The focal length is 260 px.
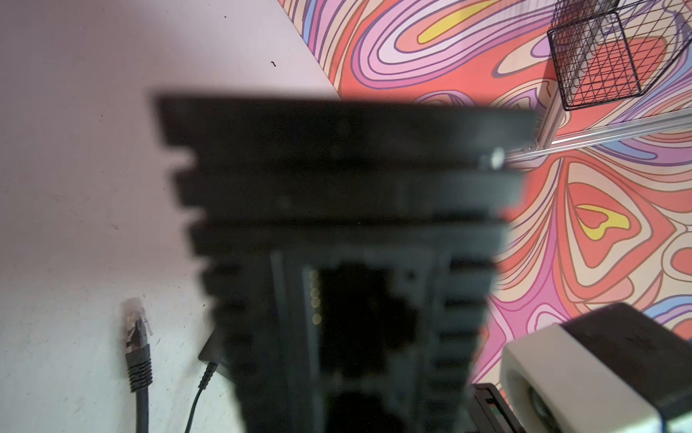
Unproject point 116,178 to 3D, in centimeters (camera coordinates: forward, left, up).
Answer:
(17.0, 15.1, 2.4)

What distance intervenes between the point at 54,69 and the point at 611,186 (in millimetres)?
1007

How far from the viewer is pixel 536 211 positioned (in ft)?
2.351

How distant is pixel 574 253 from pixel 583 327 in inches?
30.37

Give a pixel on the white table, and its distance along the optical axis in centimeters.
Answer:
[61,186], 14.7 centimeters

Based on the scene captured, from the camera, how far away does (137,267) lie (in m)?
0.175

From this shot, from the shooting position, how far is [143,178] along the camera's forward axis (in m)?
0.185

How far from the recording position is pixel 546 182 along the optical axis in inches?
28.60

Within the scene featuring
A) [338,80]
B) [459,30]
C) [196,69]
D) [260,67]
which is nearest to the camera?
[196,69]

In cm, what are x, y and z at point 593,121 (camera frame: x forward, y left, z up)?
(66.6, -66.2, 23.8)

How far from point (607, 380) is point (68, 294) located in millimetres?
237

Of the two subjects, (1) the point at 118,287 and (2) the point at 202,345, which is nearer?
(1) the point at 118,287

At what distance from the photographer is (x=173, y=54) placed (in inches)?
8.50

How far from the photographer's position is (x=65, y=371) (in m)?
0.141

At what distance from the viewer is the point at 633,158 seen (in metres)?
0.654

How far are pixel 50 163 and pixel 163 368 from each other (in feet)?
0.451

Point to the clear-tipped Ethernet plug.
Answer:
(135, 324)

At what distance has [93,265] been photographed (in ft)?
0.510

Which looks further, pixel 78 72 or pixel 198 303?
pixel 198 303
